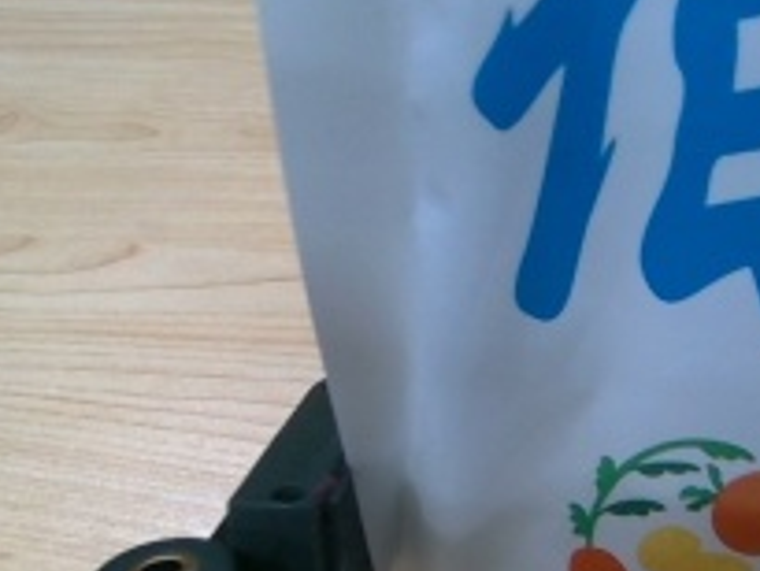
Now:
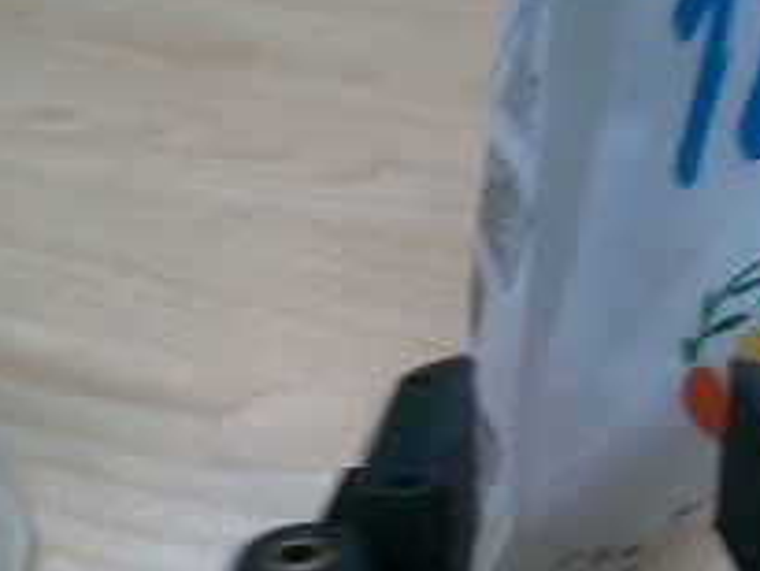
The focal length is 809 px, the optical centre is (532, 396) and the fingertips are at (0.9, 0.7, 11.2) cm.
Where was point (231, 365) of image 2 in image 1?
out of view
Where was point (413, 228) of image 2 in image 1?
[174, 317]
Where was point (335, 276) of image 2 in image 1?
[76, 393]
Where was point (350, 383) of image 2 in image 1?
[81, 538]
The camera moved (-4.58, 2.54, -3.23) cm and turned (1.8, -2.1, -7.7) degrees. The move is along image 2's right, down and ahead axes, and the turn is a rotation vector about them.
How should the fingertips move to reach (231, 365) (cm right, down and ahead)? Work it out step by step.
Match in image 1: out of view, so can't triangulate
Depth by eye ≈ 20.4 cm
Right of the camera = (x − centre x) × depth ÷ focal length = (231 − 532) × 20.4 ÷ 809 = -7.6 cm
Down from the camera = (y − centre y) × depth ÷ focal length = (365 − 396) × 20.4 ÷ 809 = -0.8 cm
Offset = (right, down, depth) − fingertips = (-7.6, -0.8, 20.4) − (0.9, 0.7, 11.2) = (-8.5, -1.5, 9.2) cm
Would the fingertips close on that exact spot? no
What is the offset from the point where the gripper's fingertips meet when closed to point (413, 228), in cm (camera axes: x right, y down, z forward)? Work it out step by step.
Match in image 1: (174, 317)
Lens distortion: small
With the camera's turn undone = (174, 317) rotated by (-1.8, 2.1, 7.7) degrees = (222, 299)
Parallax in x = 222 − 413 = -191 px
Pixels from centre = 222 − 532 = -310 px
Depth = (focal length × move right − pixels from centre × move ahead) ÷ parallax = (809 × (-4.58) − (-310) × (-3.23)) ÷ (-191) = (-3705.22 − 1001.3) ÷ (-191) = -4706.52 ÷ (-191) = 24.6 cm
Right of the camera = (x − centre x) × depth ÷ focal length = (413 − 532) × 24.6 ÷ 809 = -3.6 cm
Down from the camera = (y − centre y) × depth ÷ focal length = (228 − 396) × 24.6 ÷ 809 = -5.1 cm
Offset = (right, down, depth) − fingertips = (-3.6, -5.1, 24.6) − (0.9, 0.7, 11.2) = (-4.5, -5.8, 13.4) cm
Would the fingertips close on that exact spot? no
